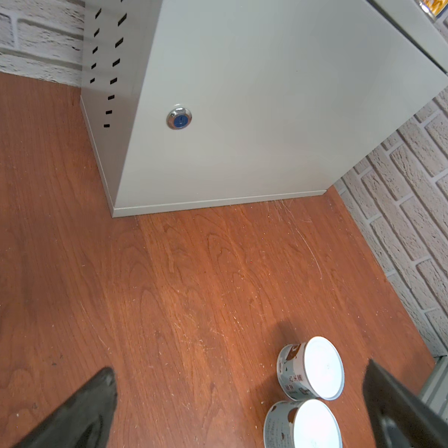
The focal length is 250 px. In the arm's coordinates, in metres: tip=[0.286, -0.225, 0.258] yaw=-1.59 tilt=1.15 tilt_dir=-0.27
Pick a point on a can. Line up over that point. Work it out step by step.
Can: pixel (311, 370)
Spot straight below the gripper: (127, 412)
Offset right in the image ≈ 0.215 m
Offset up in the image ≈ 0.043 m
Image right, in the arm's axes = (cos(yaw), sin(yaw)) = (cos(-1.59), sin(-1.59)) = (-0.019, -1.000)
Image up, in the arm's axes = (-sin(yaw), cos(yaw)) = (1.000, -0.019)
Move = offset right × image right + offset up × image up = 0.215 × (-0.019, -1.000) + 0.043 × (1.000, -0.019) = (0.039, -0.216) m
Target = tip + move = (0.286, -0.225) + (0.039, -0.216) = (0.325, -0.441) m
Distance to move = √(0.039² + (-0.216)²) = 0.219 m
Lined up to begin with (within 0.02 m)? 0.219 ≥ 0.02, so no
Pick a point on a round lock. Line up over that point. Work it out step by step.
Round lock: pixel (179, 118)
Spot straight below the gripper: (127, 412)
Offset right in the image ≈ -0.033 m (measured in the arm's xy plane; from this camera angle, the point appears right of the landing spot)
Offset up in the image ≈ 0.226 m
Image right, in the arm's axes = (cos(yaw), sin(yaw)) = (cos(-1.59), sin(-1.59)) = (-0.019, -1.000)
Image up, in the arm's axes = (-sin(yaw), cos(yaw)) = (1.000, -0.019)
Move = offset right × image right + offset up × image up = -0.033 × (-0.019, -1.000) + 0.226 × (1.000, -0.019) = (0.227, 0.029) m
Target = tip + move = (0.286, -0.225) + (0.227, 0.029) = (0.513, -0.196) m
Distance to move = √(0.227² + 0.029²) = 0.229 m
Lined up to begin with (within 0.02 m)? 0.229 ≥ 0.02, so no
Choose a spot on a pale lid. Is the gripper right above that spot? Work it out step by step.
Pale lid: pixel (316, 431)
Spot straight below the gripper: (127, 412)
Offset right in the image ≈ 0.211 m
Offset up in the image ≈ -0.019 m
Image right, in the arm's axes = (cos(yaw), sin(yaw)) = (cos(-1.59), sin(-1.59)) = (-0.019, -1.000)
Image up, in the arm's axes = (-sin(yaw), cos(yaw)) = (1.000, -0.019)
Move = offset right × image right + offset up × image up = 0.211 × (-0.019, -1.000) + (-0.019) × (1.000, -0.019) = (-0.023, -0.211) m
Target = tip + move = (0.286, -0.225) + (-0.023, -0.211) = (0.263, -0.436) m
Distance to move = √((-0.023)² + (-0.211)²) = 0.212 m
Lined up (within 0.02 m)? 0.212 ≥ 0.02, so no
